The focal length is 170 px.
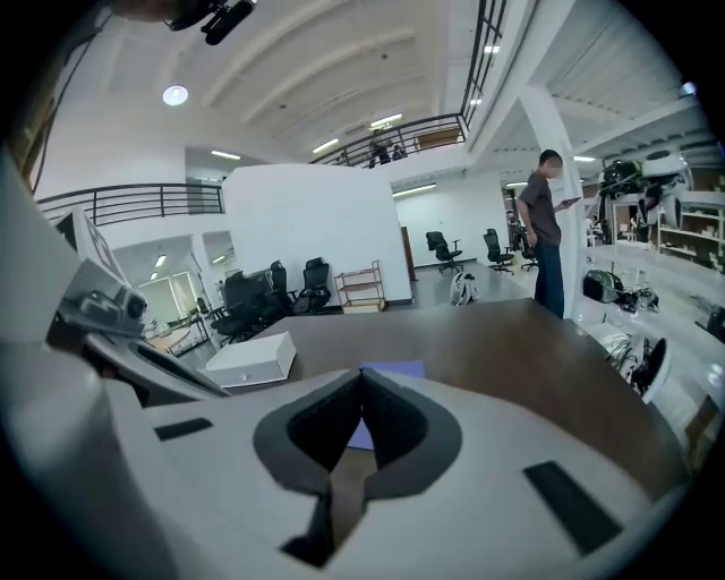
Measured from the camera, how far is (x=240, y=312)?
209.4 centimetres

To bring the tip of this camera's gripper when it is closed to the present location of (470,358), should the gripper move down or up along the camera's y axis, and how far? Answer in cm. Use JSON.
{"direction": "down", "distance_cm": 10.8}

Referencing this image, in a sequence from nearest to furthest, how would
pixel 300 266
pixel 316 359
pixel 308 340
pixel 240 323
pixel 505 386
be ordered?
pixel 505 386
pixel 316 359
pixel 308 340
pixel 240 323
pixel 300 266

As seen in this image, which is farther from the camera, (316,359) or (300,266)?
(300,266)

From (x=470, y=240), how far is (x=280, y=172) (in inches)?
198.39

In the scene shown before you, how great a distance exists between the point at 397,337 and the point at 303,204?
9.878 feet

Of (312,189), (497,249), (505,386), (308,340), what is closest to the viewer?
(505,386)

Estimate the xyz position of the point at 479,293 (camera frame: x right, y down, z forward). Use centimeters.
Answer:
(169.4, 8.7, 216.3)

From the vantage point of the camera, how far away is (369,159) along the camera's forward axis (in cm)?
363.5

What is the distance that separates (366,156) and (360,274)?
11.070ft

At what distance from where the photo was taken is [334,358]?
467 mm

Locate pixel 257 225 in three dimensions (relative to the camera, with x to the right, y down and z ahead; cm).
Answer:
(-222.5, -132.4, 318.4)

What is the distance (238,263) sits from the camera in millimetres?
3651

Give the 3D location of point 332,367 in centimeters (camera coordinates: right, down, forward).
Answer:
(-7.9, 21.3, 42.5)

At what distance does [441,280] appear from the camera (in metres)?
3.633

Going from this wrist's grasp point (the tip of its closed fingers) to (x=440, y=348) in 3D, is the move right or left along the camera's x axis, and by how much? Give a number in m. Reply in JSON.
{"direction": "right", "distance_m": 0.208}

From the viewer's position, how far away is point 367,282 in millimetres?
2766

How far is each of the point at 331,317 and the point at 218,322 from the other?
2.757m

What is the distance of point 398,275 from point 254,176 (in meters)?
3.622

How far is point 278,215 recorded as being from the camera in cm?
296.5

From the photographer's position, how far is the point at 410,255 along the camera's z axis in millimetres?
3773

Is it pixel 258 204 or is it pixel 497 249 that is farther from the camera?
pixel 497 249

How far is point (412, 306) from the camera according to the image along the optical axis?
8.576ft

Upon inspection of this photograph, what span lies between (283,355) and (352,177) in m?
2.762

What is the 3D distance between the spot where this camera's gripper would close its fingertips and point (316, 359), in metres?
0.425

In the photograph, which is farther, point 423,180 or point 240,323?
point 423,180

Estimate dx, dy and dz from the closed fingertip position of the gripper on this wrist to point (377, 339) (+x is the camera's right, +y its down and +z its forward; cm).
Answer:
(5.7, 11.0, 41.7)
